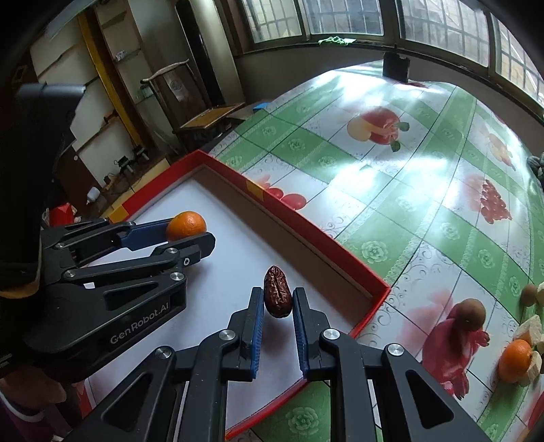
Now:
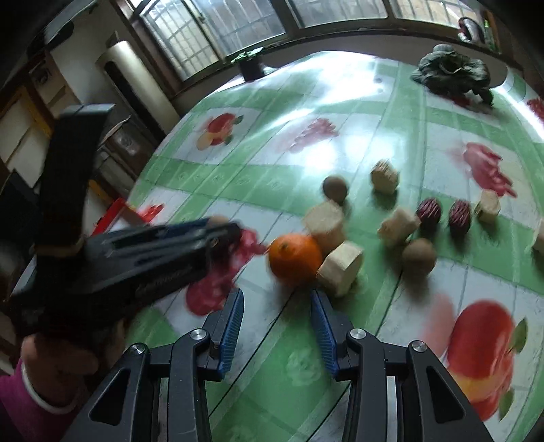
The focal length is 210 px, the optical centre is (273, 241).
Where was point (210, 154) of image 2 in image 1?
[371, 152]
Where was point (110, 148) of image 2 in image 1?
[156, 87]
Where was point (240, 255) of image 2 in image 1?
[469, 345]
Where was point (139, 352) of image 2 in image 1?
on the gripper
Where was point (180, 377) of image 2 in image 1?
on the gripper
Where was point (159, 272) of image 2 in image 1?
on the gripper
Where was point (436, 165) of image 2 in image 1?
out of view
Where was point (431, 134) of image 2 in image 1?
out of view
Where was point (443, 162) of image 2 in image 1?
out of view
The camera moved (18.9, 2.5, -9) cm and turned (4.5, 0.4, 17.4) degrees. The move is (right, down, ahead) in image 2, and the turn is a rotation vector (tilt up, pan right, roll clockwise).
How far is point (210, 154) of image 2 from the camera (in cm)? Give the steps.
In image 1: (371, 152)
Lens distortion: too large to triangulate
Depth by eye: about 32.0 cm
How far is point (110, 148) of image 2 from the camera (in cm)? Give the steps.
In image 1: (156, 87)
Lens distortion: too large to triangulate
Depth by eye: about 118.8 cm
